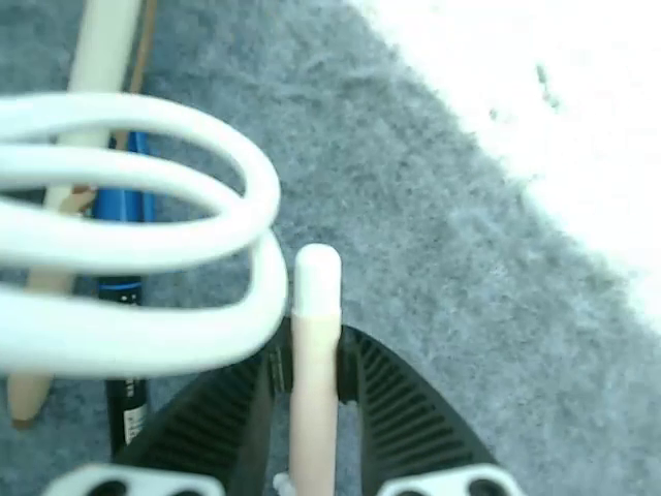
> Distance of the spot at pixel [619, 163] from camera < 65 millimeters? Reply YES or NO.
NO
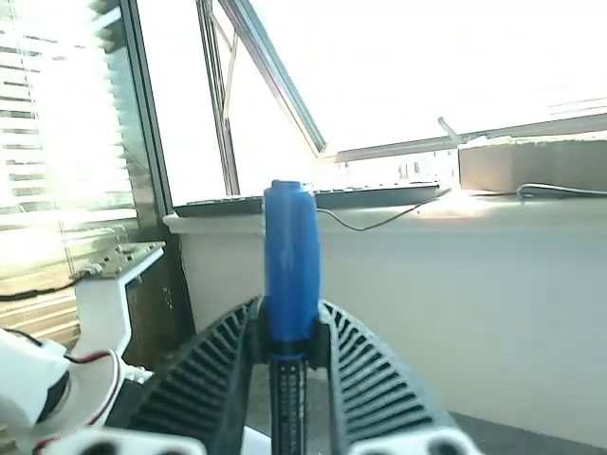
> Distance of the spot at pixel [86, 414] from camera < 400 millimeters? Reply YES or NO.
YES
